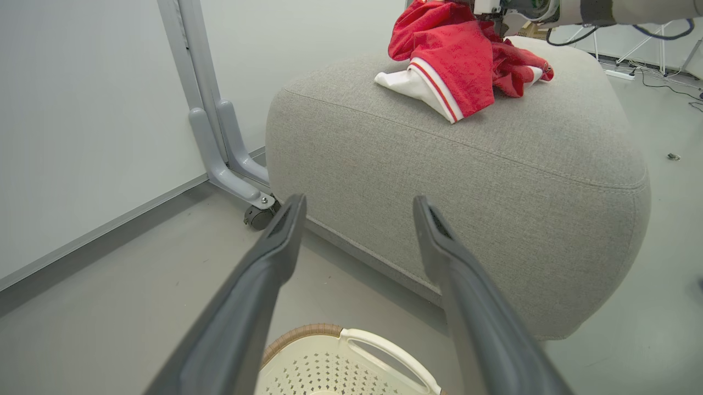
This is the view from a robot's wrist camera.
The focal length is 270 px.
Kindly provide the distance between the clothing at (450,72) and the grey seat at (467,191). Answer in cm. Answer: 13.8 centimetres
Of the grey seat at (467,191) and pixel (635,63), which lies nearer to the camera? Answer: The grey seat at (467,191)
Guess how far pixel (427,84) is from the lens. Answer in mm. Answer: 319 millimetres
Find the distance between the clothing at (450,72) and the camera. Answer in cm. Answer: 30.7 centimetres
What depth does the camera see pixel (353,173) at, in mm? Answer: 383 millimetres
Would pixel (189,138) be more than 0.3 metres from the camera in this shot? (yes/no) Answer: Yes
